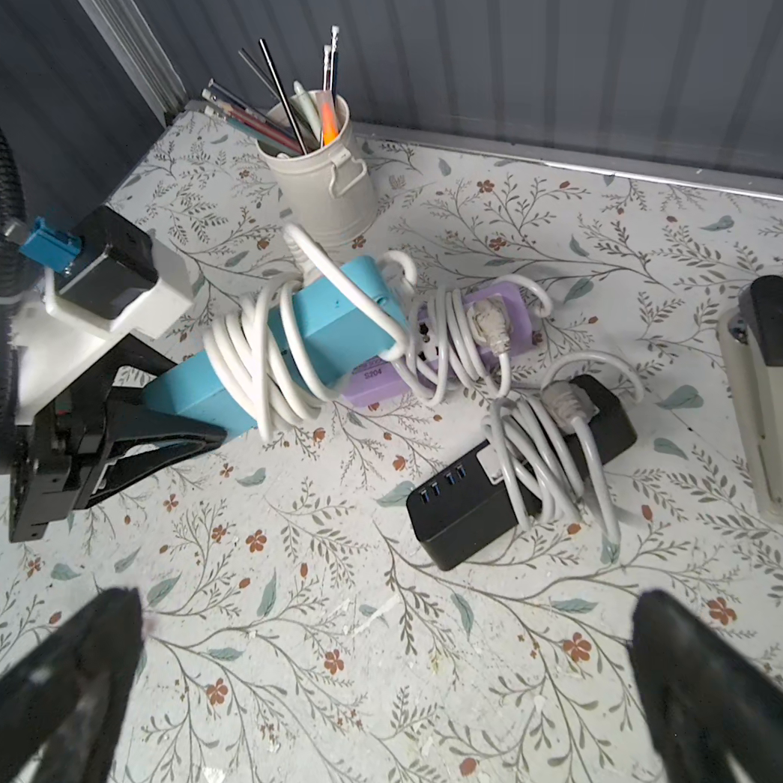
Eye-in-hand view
Are my finger tips less than 8 cm off from the blue power strip located at (338, 327)? no
Check the distance from my fingertips to the black power strip located at (518, 484). Tell me briefly. 23.6 cm, roughly.
Identify whether the pen cup located at (319, 188) is left or right of the gripper in the image. Answer in a sentence. I'd say left.
How far are the gripper fingertips from the purple power strip located at (439, 342)? Tell me briefly. Something like 28.7 cm.
please estimate depth for the pen cup located at (319, 188)
Tell me briefly. 47.9 cm.
How far are you from the stapler located at (772, 390)? Measure from the fingertips. Tell me briefly. Around 33.5 cm, I'd say.
